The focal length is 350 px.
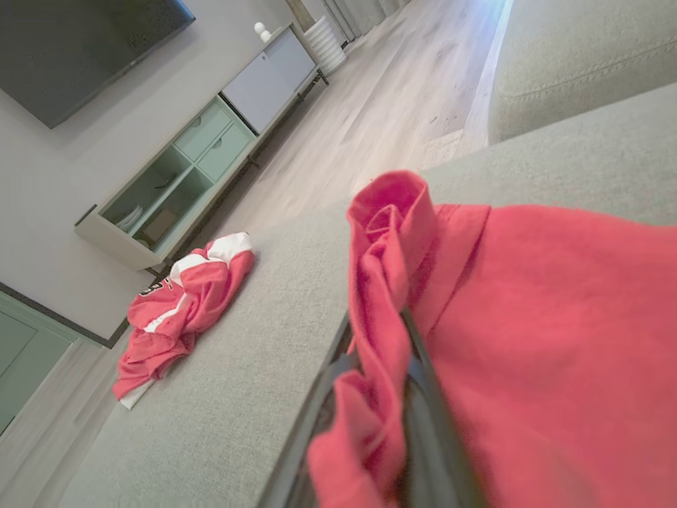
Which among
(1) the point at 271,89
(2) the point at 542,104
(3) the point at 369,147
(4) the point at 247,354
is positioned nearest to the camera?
(4) the point at 247,354

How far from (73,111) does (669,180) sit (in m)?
2.37

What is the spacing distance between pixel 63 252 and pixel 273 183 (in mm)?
1094

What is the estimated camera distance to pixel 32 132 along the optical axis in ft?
5.93

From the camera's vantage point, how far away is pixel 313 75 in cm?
276.9

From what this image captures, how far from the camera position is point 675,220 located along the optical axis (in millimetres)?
134

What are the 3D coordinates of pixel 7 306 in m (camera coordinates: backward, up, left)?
(-1.957, -0.285, 1.784)

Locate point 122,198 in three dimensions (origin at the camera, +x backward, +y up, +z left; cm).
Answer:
(-195.5, 28.8, 113.5)

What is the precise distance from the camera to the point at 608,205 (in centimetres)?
16.1

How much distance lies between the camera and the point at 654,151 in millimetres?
169

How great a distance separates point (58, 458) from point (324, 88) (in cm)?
285.4

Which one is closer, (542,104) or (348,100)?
(542,104)

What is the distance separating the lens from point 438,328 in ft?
0.40

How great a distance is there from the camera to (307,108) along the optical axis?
2.81 m

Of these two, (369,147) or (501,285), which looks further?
(369,147)

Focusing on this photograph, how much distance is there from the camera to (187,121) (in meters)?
2.02

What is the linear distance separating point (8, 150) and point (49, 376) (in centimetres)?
134.0
